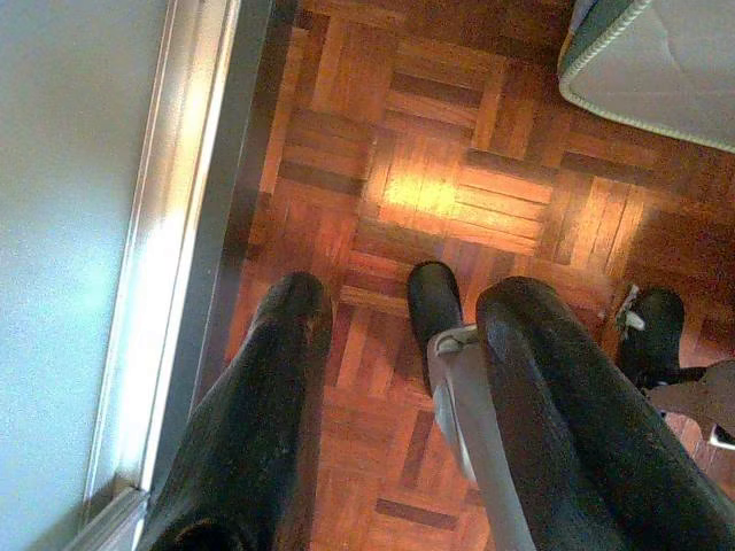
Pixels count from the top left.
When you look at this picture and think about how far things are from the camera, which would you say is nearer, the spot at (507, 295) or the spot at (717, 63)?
spot at (507, 295)
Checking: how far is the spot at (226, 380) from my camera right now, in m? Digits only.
0.068
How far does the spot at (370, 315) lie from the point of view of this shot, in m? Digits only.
0.641
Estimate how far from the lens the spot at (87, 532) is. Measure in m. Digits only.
0.492
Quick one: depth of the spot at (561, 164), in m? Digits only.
0.600
